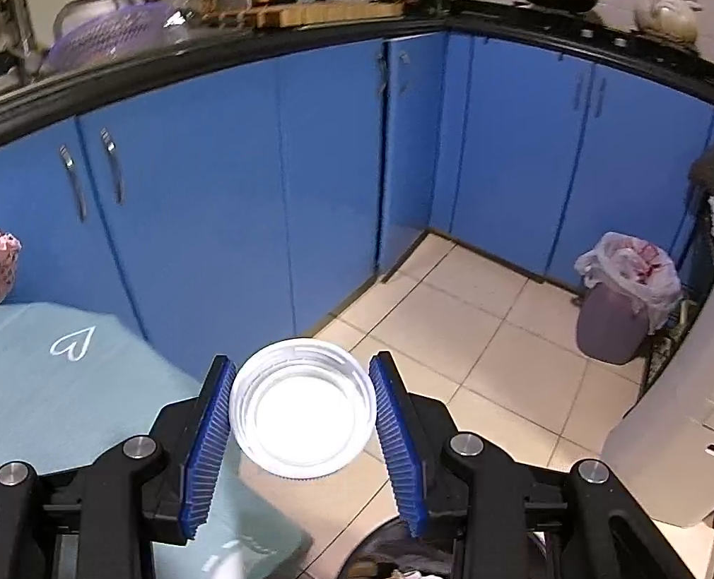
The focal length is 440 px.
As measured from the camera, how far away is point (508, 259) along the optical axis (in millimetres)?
1438

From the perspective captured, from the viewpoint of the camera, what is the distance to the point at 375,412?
115mm

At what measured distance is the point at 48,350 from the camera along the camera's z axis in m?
0.340

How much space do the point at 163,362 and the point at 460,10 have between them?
1.741 m

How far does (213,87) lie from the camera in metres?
0.598

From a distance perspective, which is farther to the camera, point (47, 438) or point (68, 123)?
point (68, 123)

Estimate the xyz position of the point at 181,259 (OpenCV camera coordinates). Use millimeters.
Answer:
(-298, -49, 699)

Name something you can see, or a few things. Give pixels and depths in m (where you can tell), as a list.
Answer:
- white heart (73, 344): 0.349 m
- clear plastic lid (302, 406)
- tiled floor (480, 340): 1.215 m
- bag (654, 279): 1.000 m

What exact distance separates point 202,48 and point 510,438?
1030mm

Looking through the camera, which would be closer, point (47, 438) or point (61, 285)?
point (47, 438)

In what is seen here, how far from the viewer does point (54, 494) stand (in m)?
0.061

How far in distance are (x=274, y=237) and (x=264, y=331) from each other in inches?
9.37

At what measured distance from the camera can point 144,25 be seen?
59.2 centimetres

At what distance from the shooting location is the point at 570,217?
48.14 inches

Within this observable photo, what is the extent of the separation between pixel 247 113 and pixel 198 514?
718mm

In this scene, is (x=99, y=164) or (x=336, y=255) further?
(x=336, y=255)

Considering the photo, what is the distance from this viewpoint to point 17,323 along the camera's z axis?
0.363 m

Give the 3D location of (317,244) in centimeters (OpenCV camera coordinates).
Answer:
(-9.3, -10.6, 102.9)
